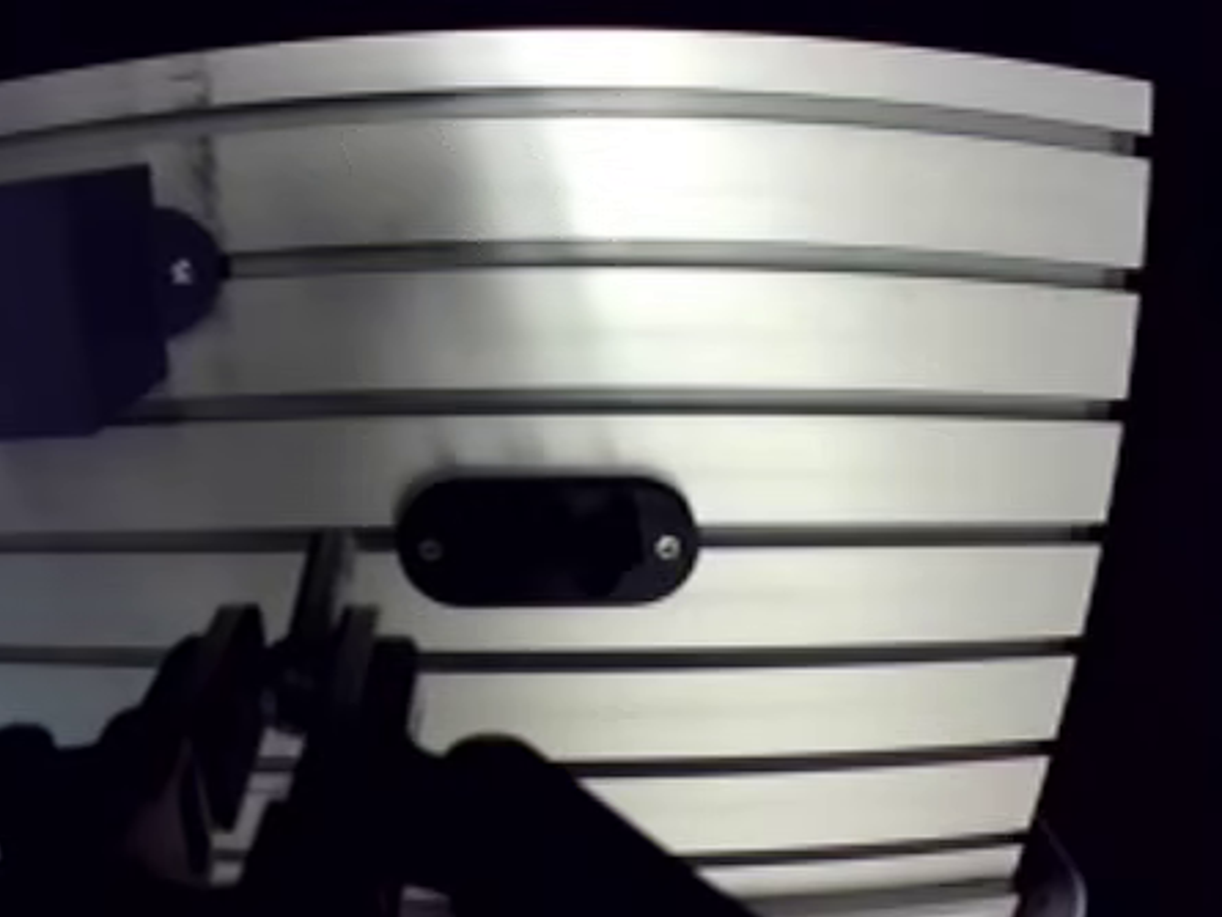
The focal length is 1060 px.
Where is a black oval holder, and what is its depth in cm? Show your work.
Pixel: (542, 542)
Edges: (396, 539), (701, 539)
Apparent span = 701 - 396 = 305 px
Real span ≈ 10.4 cm
Depth = focal length * real span / apparent span = 1060 * 10.4 / 305 = 36.1 cm
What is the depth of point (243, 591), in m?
0.385
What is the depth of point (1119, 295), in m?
0.323
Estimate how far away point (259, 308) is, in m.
0.341
